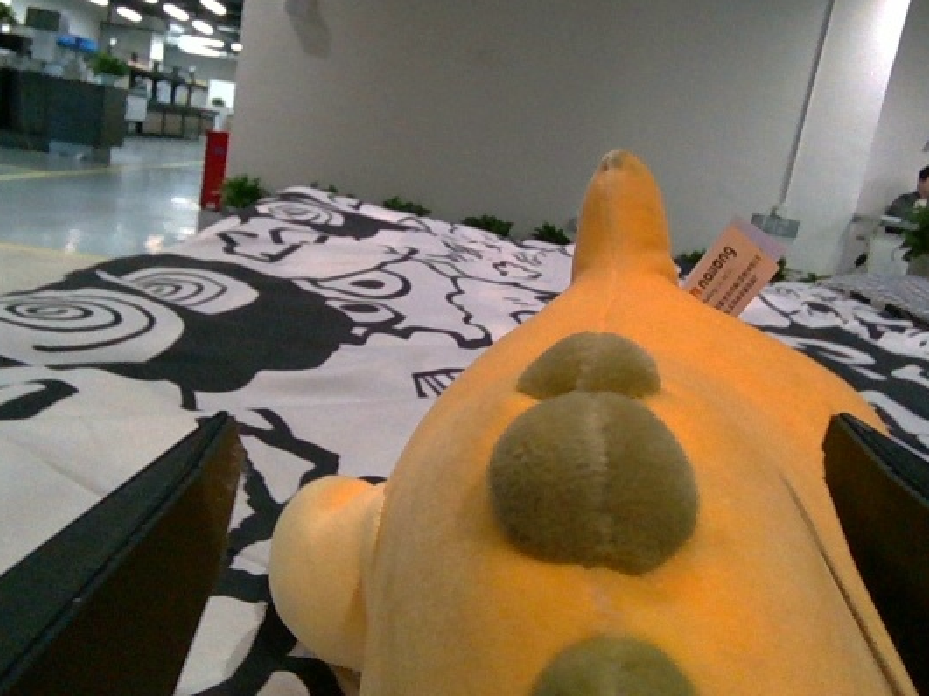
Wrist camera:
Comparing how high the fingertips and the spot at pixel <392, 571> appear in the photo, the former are higher.
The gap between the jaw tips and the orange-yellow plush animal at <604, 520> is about 3.0 centimeters.
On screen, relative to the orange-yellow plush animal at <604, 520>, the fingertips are higher.
